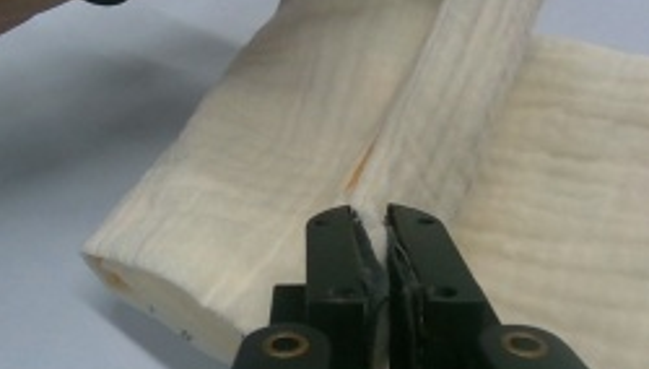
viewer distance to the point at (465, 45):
13.3 cm
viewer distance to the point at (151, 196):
15.5 cm
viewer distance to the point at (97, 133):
21.7 cm
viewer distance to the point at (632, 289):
14.3 cm
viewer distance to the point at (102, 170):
20.5 cm
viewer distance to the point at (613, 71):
18.8 cm
